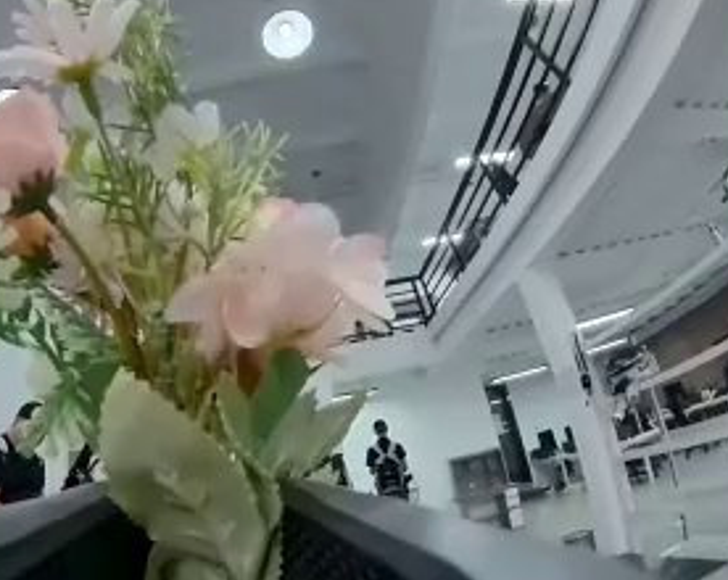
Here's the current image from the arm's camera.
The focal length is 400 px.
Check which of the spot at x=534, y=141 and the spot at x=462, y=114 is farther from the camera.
the spot at x=462, y=114

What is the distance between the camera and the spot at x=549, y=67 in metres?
about 2.6 m

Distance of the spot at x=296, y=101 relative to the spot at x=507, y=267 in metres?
about 3.7 m

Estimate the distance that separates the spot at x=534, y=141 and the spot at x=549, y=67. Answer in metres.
about 0.8 m

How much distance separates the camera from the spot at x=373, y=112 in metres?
about 5.8 m

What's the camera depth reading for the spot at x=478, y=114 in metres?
about 6.2 m

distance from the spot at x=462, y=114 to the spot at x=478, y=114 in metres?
about 0.3 m

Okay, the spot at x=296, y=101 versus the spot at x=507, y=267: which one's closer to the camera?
the spot at x=507, y=267

